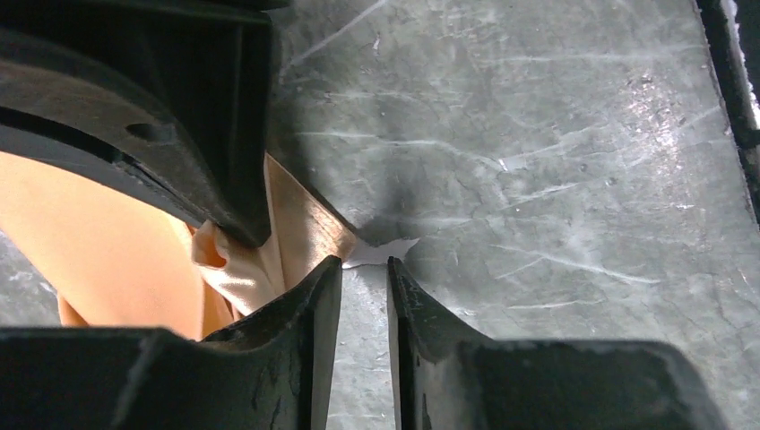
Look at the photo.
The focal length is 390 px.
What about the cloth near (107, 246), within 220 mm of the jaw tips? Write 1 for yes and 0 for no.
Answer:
1
